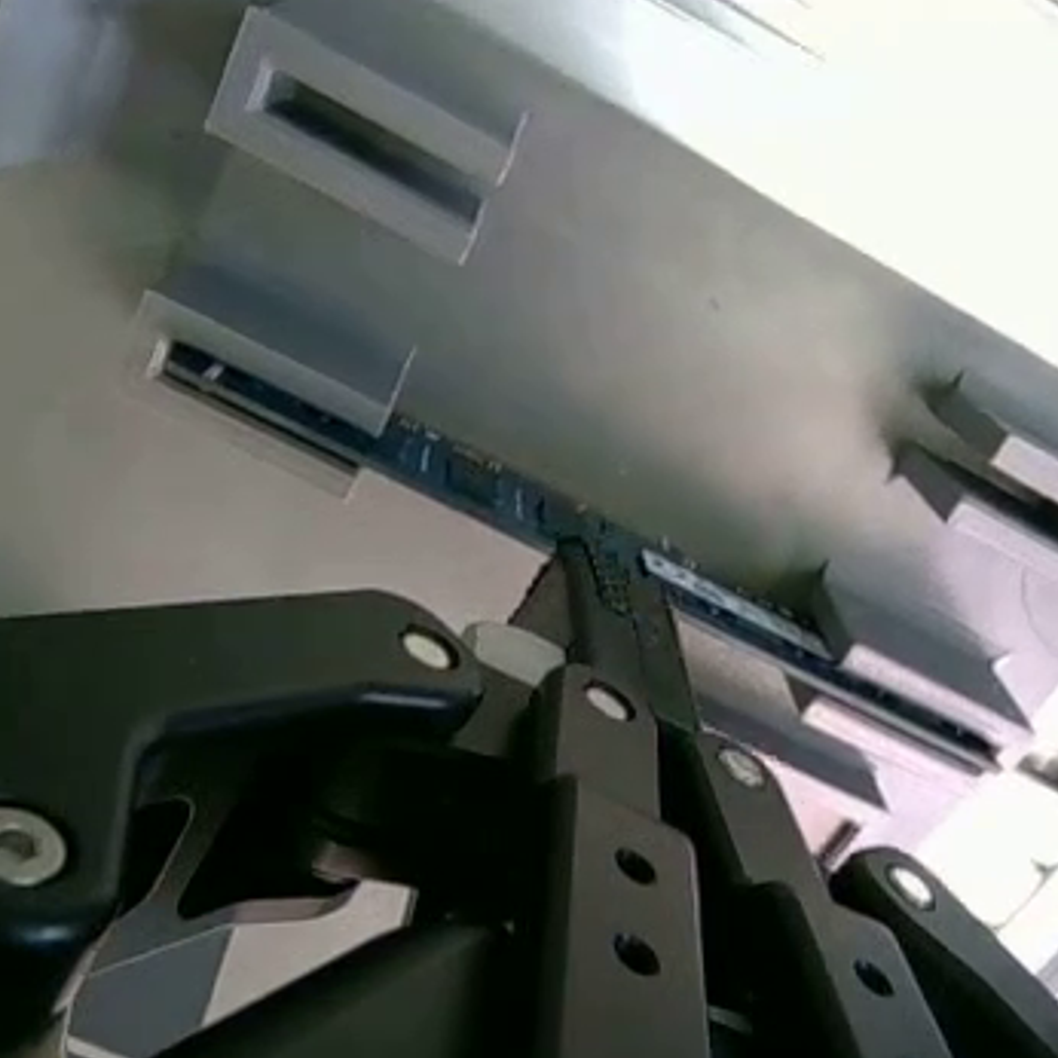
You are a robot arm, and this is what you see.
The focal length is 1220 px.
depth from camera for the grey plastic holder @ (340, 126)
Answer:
The camera is separated from the grey plastic holder @ (340, 126) by 15.0 centimeters.
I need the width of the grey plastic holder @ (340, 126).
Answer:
The grey plastic holder @ (340, 126) measures 1.5 centimeters across.
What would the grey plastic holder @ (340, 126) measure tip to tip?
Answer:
At its longest, the grey plastic holder @ (340, 126) measures roughly 3.5 centimeters.
